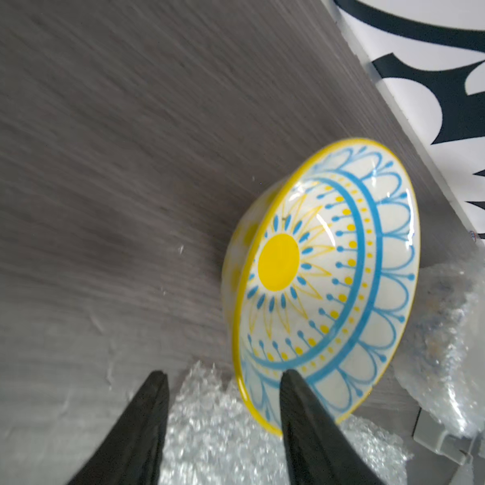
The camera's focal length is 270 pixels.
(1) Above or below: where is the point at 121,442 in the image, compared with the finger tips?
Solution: Below
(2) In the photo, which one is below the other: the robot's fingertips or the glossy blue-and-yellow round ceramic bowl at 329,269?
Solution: The robot's fingertips
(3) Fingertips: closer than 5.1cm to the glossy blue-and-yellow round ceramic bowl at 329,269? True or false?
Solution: False
